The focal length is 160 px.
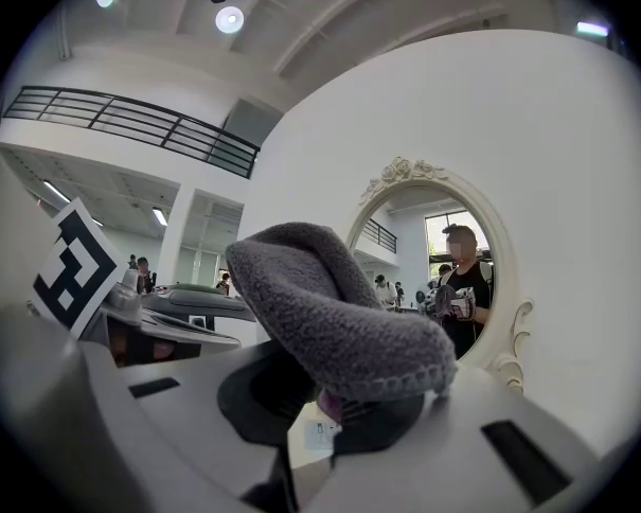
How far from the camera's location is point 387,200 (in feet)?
1.755

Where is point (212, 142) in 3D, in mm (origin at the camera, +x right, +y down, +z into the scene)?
(-1944, -2045, 2215)

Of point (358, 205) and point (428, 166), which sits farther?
point (358, 205)

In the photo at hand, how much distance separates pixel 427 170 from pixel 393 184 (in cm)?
11.7

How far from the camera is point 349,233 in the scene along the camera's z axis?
0.580 meters

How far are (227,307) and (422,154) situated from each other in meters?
1.052

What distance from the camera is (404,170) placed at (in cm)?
43.0

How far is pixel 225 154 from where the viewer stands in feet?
7.792

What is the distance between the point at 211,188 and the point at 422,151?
2.596 metres

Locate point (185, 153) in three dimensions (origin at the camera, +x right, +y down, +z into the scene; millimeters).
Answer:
(-2252, -1726, 1949)

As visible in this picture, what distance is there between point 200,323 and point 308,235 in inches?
32.22

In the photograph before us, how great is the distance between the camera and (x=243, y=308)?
2.649ft

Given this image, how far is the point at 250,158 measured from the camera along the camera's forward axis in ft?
8.610

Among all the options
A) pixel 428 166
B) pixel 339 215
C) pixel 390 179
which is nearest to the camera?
pixel 428 166

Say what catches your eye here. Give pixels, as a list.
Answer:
- mirror [435,271]
- cloth [330,315]

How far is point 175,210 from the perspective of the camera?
5.461 ft

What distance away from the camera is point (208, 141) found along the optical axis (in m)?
2.171
